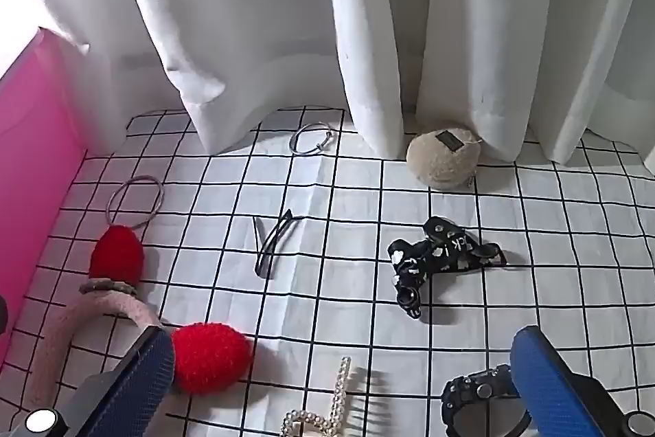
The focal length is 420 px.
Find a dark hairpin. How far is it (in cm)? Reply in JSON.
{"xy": [272, 247], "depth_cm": 37.8}
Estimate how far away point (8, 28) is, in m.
0.339
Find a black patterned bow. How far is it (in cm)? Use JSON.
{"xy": [437, 261], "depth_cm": 34.5}
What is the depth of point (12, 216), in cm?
33.0
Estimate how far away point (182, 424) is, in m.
0.291
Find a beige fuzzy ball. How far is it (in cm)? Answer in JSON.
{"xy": [442, 159], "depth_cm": 37.5}
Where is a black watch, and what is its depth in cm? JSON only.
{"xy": [485, 416], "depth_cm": 28.4}
